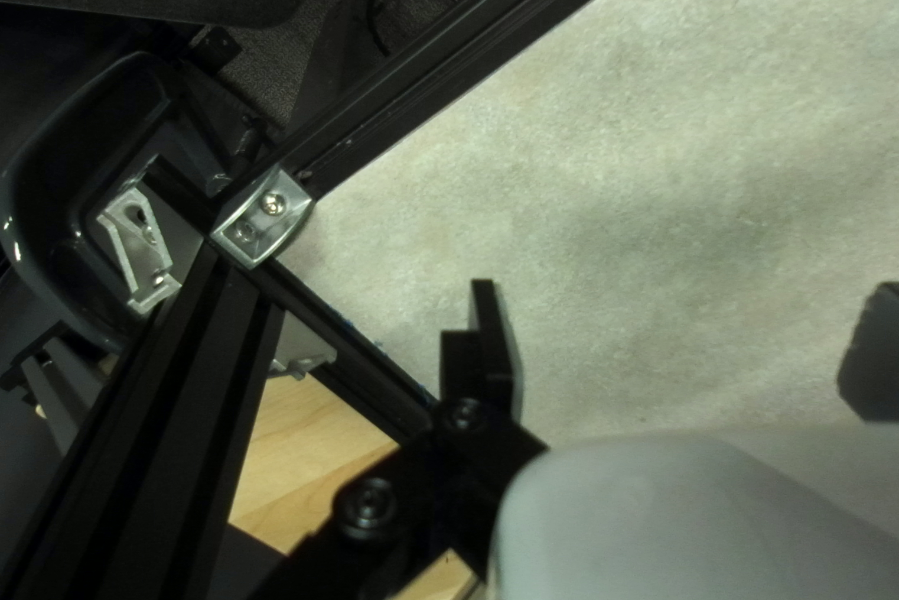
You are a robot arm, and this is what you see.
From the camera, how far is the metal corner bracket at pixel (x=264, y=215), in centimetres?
22.6 centimetres.
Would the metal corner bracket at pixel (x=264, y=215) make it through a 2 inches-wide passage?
Yes.
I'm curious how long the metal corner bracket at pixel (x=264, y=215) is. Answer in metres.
0.035 metres.
